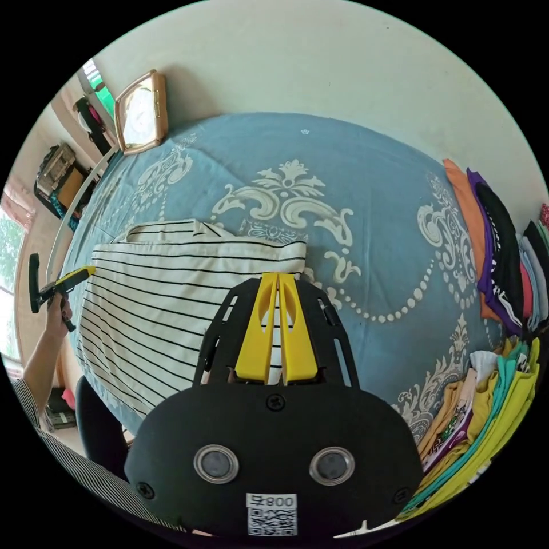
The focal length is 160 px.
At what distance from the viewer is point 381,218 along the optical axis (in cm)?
27.4

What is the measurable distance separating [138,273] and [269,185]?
0.357 metres

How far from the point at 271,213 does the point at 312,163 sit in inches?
7.11

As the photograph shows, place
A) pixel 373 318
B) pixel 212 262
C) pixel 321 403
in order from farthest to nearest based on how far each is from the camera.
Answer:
pixel 212 262
pixel 373 318
pixel 321 403

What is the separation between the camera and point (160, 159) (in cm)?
42.4

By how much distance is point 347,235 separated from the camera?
273 mm

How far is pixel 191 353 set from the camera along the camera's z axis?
0.232 m

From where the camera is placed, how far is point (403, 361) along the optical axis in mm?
203

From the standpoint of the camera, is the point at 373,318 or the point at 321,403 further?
the point at 373,318

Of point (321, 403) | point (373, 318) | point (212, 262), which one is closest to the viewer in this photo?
point (321, 403)

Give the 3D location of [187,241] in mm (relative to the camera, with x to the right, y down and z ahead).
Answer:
(-183, -76, 292)

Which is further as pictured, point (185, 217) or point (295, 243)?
point (185, 217)

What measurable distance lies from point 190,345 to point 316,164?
462 mm

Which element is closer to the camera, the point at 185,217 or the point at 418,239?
the point at 418,239

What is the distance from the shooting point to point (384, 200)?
28.3cm

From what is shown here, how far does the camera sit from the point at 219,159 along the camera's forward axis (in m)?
0.362

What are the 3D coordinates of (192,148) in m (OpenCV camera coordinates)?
(-0.296, -0.454, 0.401)

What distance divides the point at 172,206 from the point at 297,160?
33.3 cm

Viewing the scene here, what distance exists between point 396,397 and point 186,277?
1.442 feet

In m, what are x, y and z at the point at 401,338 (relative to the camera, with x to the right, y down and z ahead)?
(0.213, 0.101, 0.215)

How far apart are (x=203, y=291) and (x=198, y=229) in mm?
131

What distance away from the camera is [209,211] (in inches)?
12.53

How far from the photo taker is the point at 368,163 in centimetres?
31.3
